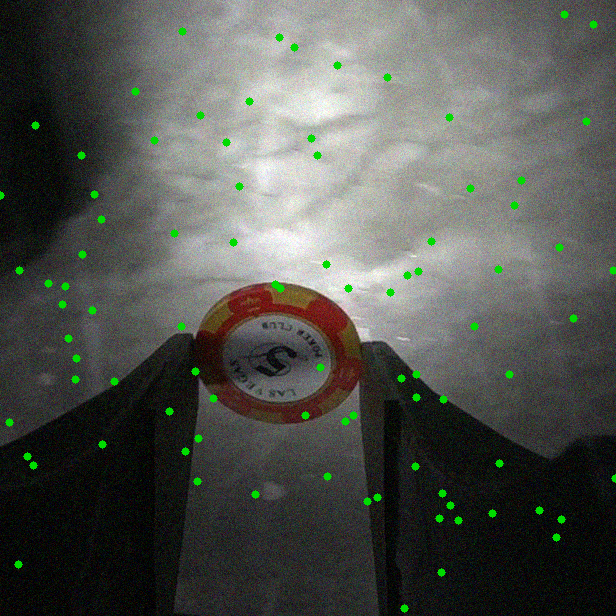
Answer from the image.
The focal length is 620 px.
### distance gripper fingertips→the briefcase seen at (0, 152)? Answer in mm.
104 mm.

